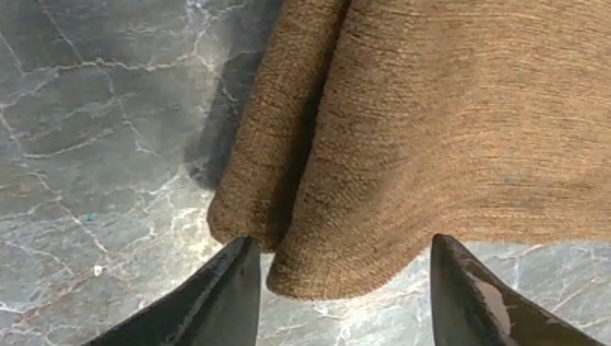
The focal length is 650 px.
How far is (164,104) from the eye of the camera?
14.6 cm

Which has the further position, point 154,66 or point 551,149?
point 551,149

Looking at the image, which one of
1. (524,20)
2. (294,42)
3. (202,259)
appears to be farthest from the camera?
(202,259)

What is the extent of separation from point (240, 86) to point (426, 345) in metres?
0.162

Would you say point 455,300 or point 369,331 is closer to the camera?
point 455,300

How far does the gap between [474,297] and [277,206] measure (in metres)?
0.067

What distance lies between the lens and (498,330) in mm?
87

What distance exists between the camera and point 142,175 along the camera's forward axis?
15.6 cm

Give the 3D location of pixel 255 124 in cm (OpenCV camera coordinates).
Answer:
(-1.1, -1.1, 14.7)

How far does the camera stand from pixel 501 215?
0.690 ft

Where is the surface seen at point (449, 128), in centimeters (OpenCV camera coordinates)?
(3.8, -1.2, 16.9)

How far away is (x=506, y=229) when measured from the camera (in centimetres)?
21.6

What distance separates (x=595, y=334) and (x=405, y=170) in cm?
23.1

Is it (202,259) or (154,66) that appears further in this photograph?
(202,259)

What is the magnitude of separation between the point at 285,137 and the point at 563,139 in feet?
0.328

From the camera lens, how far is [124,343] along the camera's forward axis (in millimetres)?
87

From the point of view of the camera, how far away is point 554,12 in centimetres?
16.2

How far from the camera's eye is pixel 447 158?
17.7 centimetres

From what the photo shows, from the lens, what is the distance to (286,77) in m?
0.141

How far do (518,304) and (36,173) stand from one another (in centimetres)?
10.4

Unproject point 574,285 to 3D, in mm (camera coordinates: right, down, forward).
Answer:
(120, 50, 282)

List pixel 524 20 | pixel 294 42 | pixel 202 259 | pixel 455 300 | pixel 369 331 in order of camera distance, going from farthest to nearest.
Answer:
pixel 369 331, pixel 202 259, pixel 524 20, pixel 294 42, pixel 455 300

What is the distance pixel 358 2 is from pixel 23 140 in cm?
7.5
